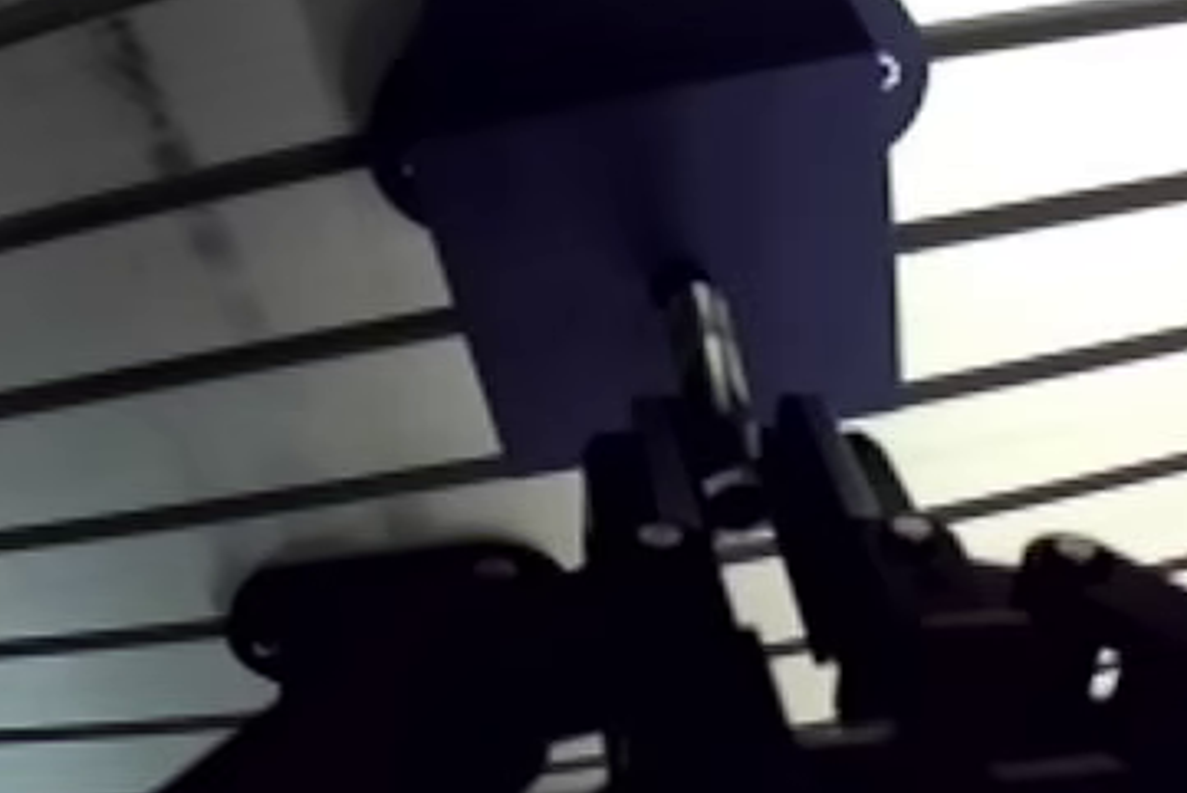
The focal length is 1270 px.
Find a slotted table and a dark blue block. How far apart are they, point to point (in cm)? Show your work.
Slotted table: at (41, 185), depth ≈ 27.7 cm
Dark blue block: at (649, 120), depth ≈ 19.0 cm
Gap across the image ≈ 12.9 cm
Depth gap = 27.7 - 19.0 = 8.7 cm
Straight-line distance = √(gap across the image² + depth gap²) = √(12.9² + 8.7²) = 15.6 cm
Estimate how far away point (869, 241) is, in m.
0.20
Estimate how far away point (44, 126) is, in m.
0.27
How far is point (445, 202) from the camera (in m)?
0.20
